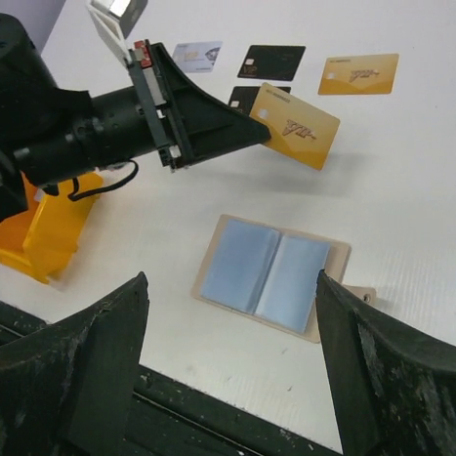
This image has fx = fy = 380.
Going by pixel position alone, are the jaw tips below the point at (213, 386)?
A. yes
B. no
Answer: B.
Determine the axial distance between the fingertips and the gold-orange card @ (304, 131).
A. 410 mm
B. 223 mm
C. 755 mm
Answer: B.
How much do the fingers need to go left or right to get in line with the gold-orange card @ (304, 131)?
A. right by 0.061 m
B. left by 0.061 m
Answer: A.
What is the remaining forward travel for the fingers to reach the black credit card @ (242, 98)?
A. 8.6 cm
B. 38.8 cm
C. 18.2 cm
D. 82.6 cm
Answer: B.
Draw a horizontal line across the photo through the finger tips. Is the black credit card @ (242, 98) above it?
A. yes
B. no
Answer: A.
